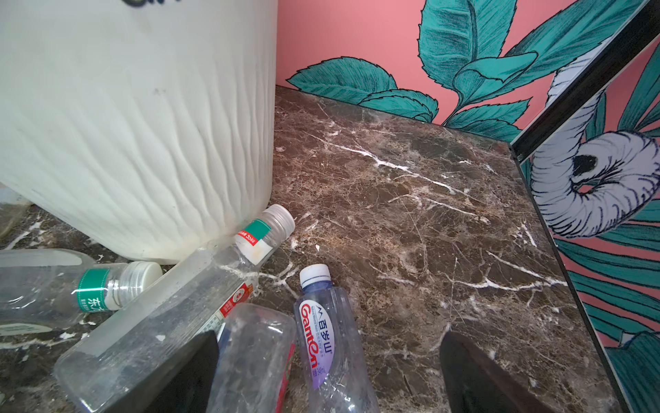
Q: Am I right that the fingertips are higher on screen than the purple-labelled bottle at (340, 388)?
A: Yes.
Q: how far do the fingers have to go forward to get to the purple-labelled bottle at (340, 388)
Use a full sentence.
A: In the gripper's forward direction, the gap from the tips to the purple-labelled bottle at (340, 388) measures 0.042 meters.
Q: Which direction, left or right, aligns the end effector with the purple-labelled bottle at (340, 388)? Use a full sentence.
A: To reach the purple-labelled bottle at (340, 388), the hand has to go right.
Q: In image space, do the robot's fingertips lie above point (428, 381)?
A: Yes.
